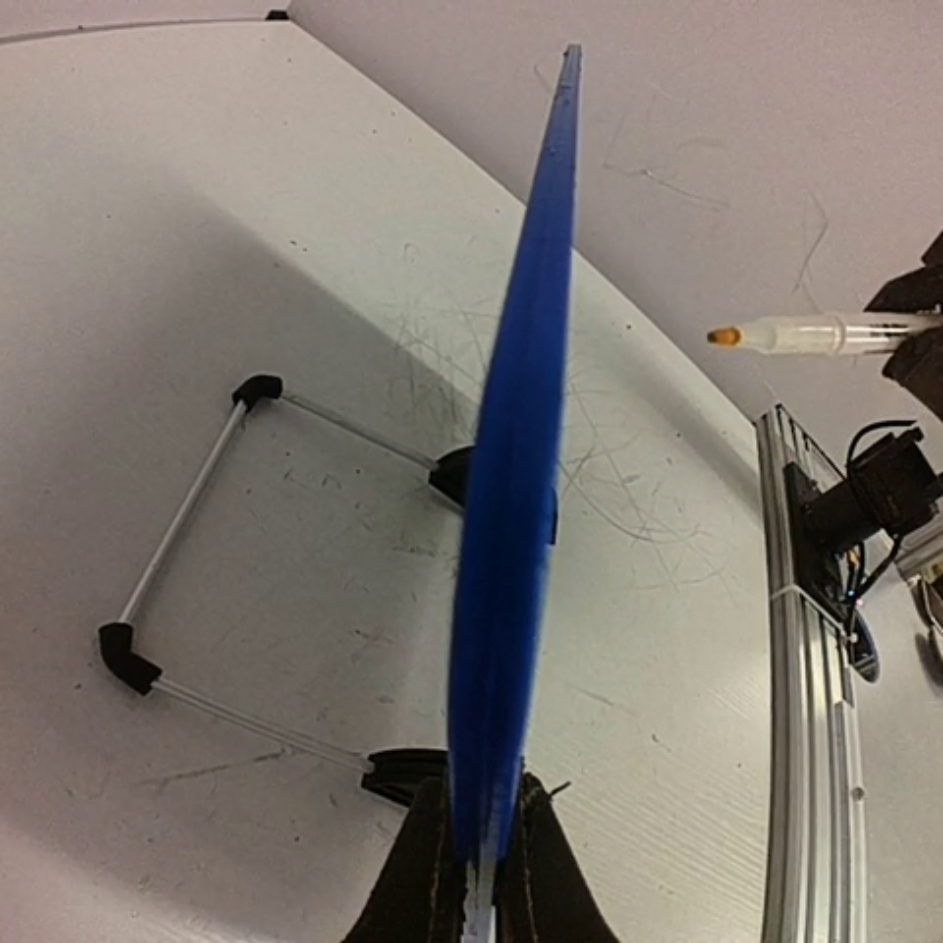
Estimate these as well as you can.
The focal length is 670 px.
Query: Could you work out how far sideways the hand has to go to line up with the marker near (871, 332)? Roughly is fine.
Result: Right 9 cm
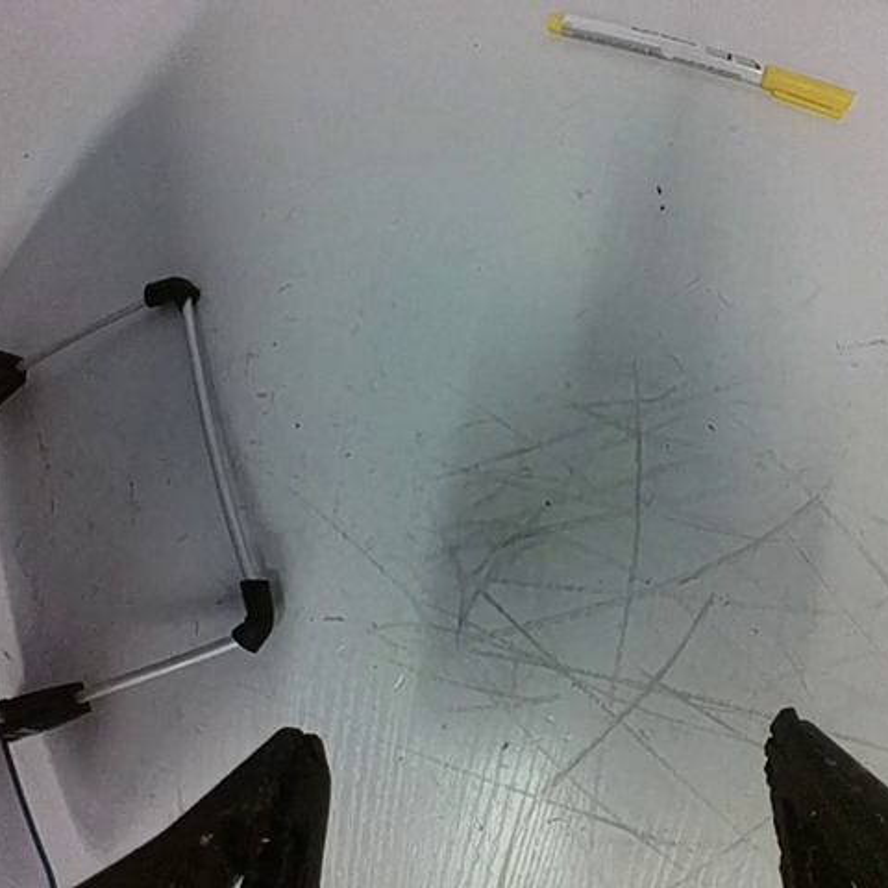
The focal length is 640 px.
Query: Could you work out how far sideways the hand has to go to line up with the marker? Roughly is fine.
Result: Right 12 cm
